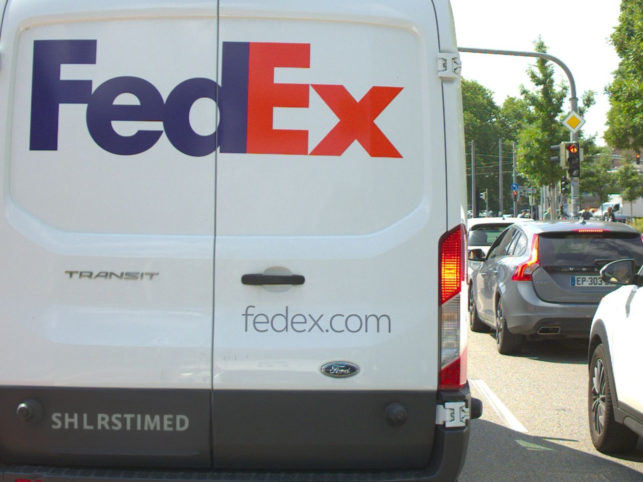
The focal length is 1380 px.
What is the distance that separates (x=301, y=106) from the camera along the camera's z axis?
5195mm

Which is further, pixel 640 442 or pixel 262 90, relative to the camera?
pixel 640 442

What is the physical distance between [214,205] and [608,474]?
3905 mm

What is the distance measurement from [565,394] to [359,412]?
23.0 feet

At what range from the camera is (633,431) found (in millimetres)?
8545

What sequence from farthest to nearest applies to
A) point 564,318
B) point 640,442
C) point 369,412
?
point 564,318 > point 640,442 > point 369,412

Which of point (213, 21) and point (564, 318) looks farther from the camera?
point (564, 318)

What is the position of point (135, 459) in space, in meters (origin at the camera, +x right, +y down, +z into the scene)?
(-0.69, 0.81, 5.11)

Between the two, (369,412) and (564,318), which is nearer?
(369,412)

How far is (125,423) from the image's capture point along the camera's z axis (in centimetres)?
520

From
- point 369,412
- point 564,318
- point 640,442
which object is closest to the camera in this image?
point 369,412

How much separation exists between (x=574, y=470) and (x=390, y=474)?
356cm

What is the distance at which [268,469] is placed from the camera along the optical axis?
5.09 metres

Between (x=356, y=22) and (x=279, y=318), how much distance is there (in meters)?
1.16

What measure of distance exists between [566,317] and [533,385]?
1849 millimetres

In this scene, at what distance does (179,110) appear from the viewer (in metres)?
5.20

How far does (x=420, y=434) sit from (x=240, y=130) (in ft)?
4.31

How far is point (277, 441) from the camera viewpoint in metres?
5.10

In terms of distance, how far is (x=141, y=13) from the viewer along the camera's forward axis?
5214mm

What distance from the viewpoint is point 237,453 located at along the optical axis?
507cm

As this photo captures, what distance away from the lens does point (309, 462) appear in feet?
16.8

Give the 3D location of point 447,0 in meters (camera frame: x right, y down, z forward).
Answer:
(0.49, -0.93, 5.34)

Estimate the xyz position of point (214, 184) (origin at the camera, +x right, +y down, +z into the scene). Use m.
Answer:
(-0.41, -0.21, 5.23)
